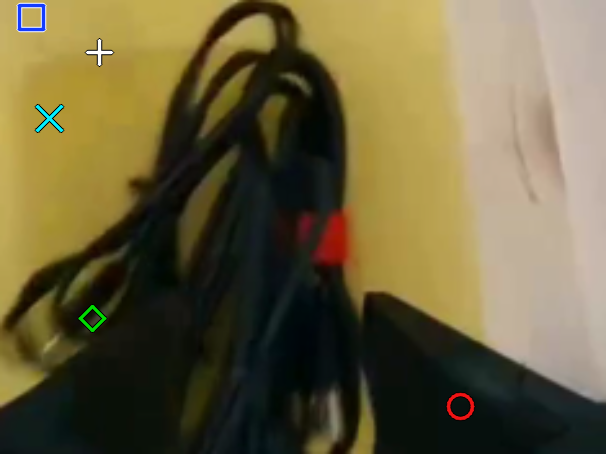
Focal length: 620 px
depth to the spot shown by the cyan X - 19 centimetres
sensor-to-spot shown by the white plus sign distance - 19 centimetres
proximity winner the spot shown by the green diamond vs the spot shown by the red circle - the spot shown by the red circle
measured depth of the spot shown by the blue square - 19 centimetres
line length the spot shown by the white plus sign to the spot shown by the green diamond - 9 centimetres
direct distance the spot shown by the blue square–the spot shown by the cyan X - 3 centimetres
